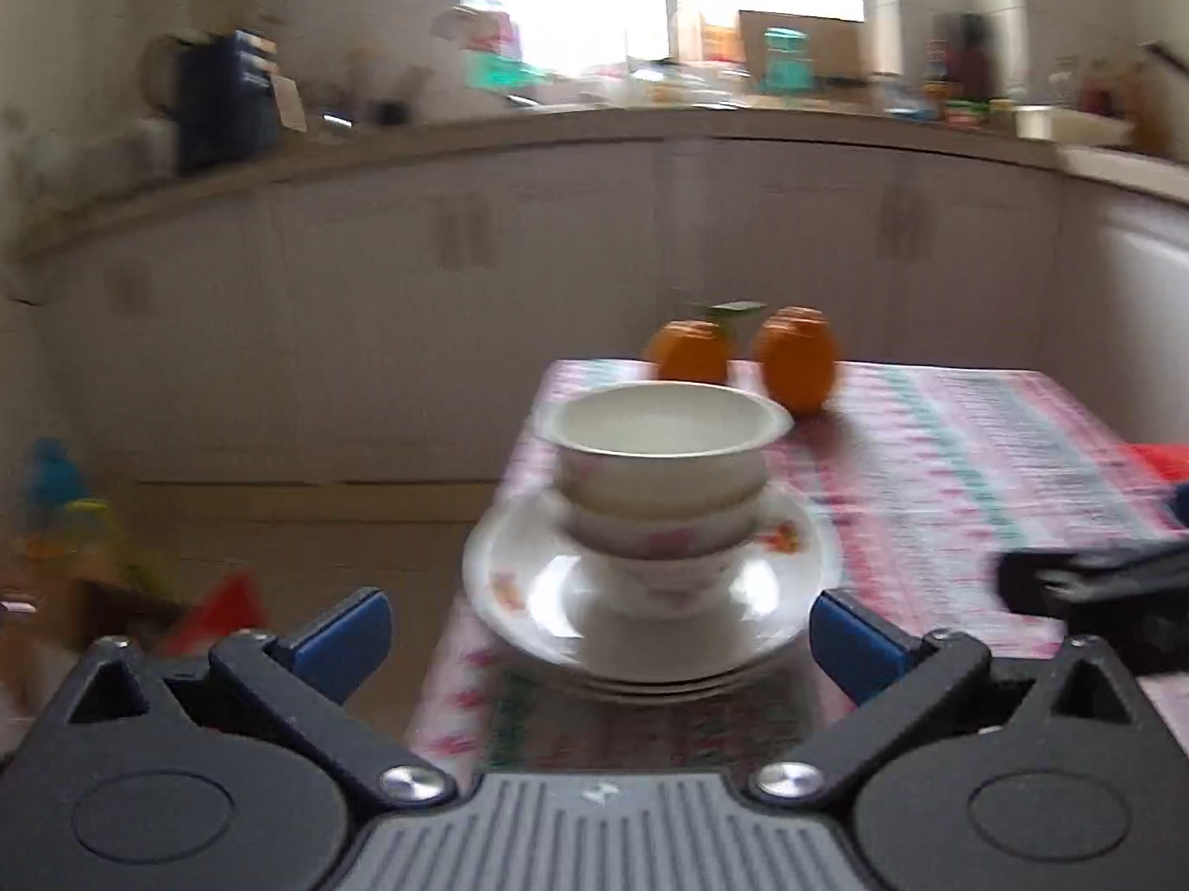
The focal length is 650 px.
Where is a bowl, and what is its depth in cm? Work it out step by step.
Position in the image: (625, 460)
Opposite edges: (556, 451), (763, 451)
Span in pixels = 763 − 556 = 207 px
Physical span ≈ 8.5 cm
Distance from the camera = focal length × physical span ÷ span in pixels = 650 × 8.5 ÷ 207 = 26.7 cm
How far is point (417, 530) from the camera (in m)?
1.40
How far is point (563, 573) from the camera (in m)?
0.36
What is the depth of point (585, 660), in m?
0.29
